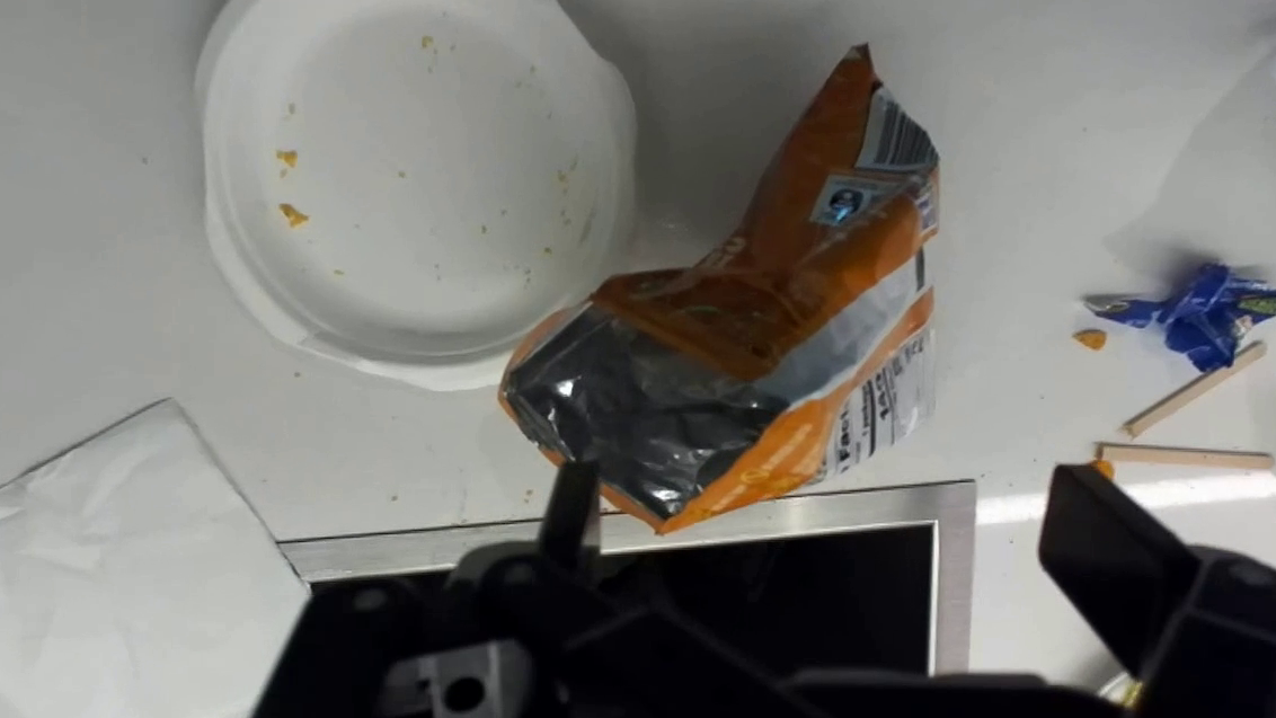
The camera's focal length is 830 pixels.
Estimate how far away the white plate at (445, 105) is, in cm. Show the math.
Real span ≈ 14.0 cm
Opposite edges: (207, 194), (632, 194)
Span in the image = 632 - 207 = 425 px
Depth = focal length × real span / span in the image = 830 × 14.0 / 425 = 27.3 cm
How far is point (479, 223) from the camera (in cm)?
29.3
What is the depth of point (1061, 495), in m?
0.154
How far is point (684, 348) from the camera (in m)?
0.185
